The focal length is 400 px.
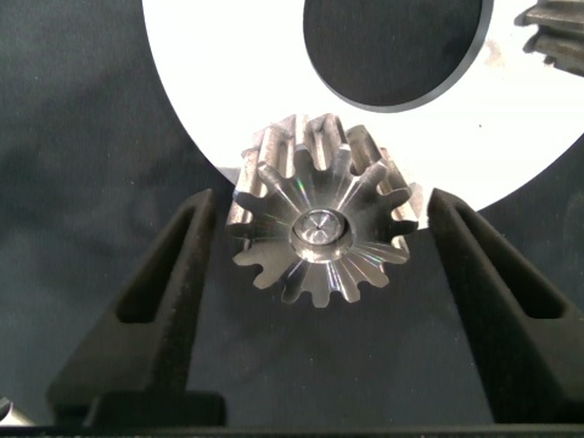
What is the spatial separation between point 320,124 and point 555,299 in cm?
7.5

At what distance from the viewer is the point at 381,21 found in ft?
0.37

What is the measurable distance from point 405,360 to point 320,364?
0.04 meters

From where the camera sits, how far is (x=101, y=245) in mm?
157

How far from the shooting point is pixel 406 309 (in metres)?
0.17

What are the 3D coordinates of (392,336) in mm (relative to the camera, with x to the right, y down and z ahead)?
(45, 53, 178)

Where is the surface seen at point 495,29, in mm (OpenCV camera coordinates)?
(55, -51, 107)

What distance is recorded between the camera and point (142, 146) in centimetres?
13.6

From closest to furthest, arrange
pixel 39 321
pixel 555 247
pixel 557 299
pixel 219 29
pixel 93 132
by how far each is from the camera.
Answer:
pixel 557 299 → pixel 219 29 → pixel 93 132 → pixel 555 247 → pixel 39 321

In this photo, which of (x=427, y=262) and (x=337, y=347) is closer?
(x=427, y=262)

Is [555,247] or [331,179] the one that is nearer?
[331,179]

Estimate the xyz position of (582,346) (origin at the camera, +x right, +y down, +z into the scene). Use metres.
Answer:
(0.054, 0.024, 0.073)

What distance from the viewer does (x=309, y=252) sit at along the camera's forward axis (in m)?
0.11

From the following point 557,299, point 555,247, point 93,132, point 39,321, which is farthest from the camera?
point 39,321

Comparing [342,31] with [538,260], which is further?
[538,260]

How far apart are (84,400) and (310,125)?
0.09 metres

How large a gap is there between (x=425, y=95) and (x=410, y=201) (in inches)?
1.32

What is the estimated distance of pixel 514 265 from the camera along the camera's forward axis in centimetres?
9.5

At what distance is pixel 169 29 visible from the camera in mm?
109

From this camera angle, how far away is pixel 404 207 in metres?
0.11

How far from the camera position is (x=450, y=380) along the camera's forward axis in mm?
194

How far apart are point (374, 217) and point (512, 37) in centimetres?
6.3
